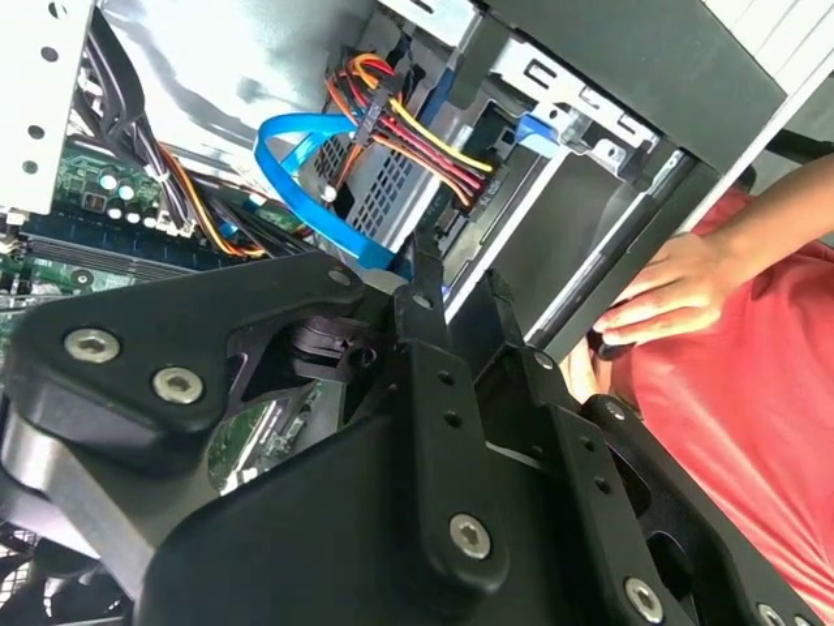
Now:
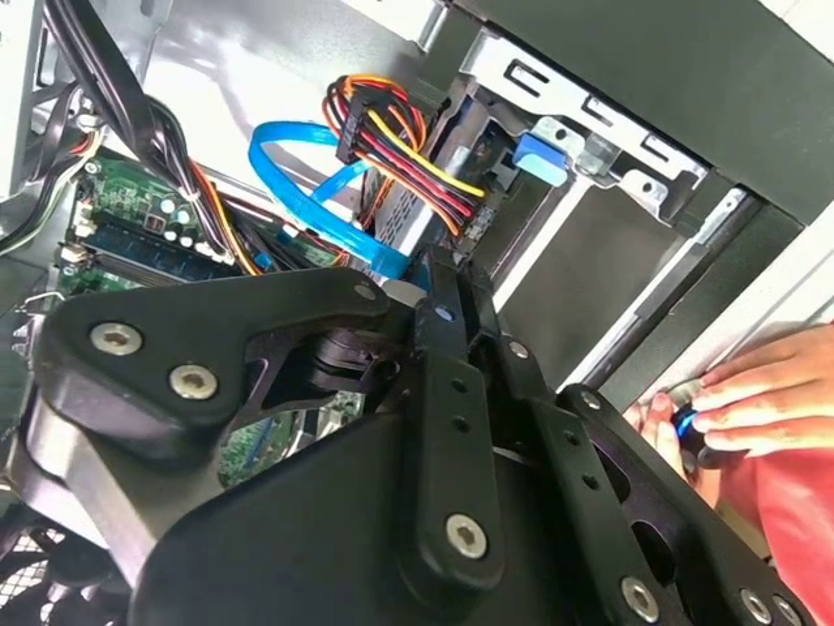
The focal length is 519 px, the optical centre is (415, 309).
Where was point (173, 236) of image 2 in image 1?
[118, 214]
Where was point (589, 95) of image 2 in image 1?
[585, 86]
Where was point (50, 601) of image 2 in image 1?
[46, 597]
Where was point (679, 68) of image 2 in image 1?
[653, 63]
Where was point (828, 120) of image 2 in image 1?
[742, 97]
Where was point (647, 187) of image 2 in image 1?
[611, 152]
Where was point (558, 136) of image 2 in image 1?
[551, 116]
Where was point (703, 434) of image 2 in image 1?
[601, 334]
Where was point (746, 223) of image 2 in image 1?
[683, 177]
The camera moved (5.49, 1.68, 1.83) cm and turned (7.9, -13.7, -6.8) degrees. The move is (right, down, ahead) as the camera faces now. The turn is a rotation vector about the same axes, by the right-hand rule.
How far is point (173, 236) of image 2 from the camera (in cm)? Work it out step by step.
Match in image 1: (118, 214)
Lens distortion: small
Corrected for the turn = (118, 214) rotated by (-7.9, 13.7, 6.8) degrees = (276, 269)
Shift in x = 276 − 173 = 103 px
Pixels from centre = 276 − 415 = -139 px
Depth = (focal length × move right − pixels from centre × move ahead) / shift = (519 × 5.49 − (-139) × 1.83) / 103 = (2849.31 − (-254.37)) / 103 = 3103.68 / 103 = 30.1 cm
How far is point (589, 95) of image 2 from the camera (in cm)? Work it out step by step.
Match in image 1: (585, 86)
Lens distortion: small
Corrected for the turn = (585, 86) rotated by (-7.9, 13.7, 6.8) degrees = (749, 176)
Shift in x = 749 − 589 = 160 px
Pixels from centre = 749 − 415 = 334 px
Depth = (focal length × move right − pixels from centre × move ahead) / shift = (519 × 5.49 − 334 × 1.83) / 160 = (2849.31 − 611.22) / 160 = 2238.09 / 160 = 14.0 cm
